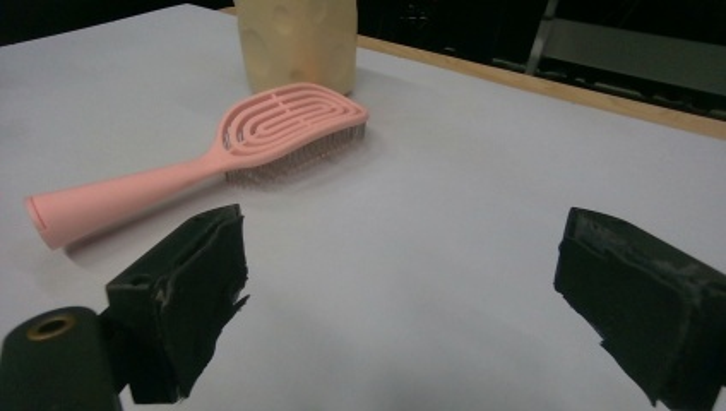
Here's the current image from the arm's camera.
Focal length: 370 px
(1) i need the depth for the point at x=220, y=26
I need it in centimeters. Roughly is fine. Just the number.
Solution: 52
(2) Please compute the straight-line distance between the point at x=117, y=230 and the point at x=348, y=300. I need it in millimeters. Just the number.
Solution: 150
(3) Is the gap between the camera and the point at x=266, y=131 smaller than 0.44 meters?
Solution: Yes
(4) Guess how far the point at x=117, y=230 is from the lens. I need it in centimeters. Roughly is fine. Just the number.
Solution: 23
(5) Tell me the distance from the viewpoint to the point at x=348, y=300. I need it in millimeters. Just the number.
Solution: 194
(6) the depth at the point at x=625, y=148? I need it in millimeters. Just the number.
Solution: 312
